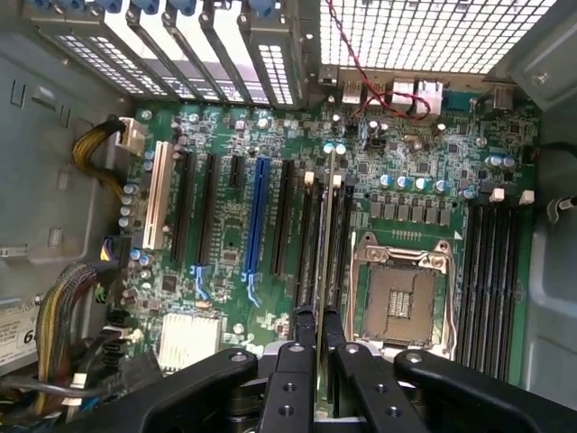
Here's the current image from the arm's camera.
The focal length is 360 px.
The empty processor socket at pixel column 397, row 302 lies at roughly 27 centimetres from the camera.
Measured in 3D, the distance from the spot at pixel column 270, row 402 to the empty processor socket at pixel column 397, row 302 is 21 centimetres.
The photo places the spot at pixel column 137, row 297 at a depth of 29 centimetres.
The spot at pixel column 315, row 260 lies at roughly 27 centimetres from the camera.
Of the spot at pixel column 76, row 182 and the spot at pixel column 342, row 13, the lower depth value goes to the spot at pixel column 342, row 13.
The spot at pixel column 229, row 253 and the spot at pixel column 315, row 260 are 7 centimetres apart.
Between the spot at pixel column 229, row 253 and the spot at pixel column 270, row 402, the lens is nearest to the spot at pixel column 270, row 402.
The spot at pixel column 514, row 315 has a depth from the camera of 26 centimetres.
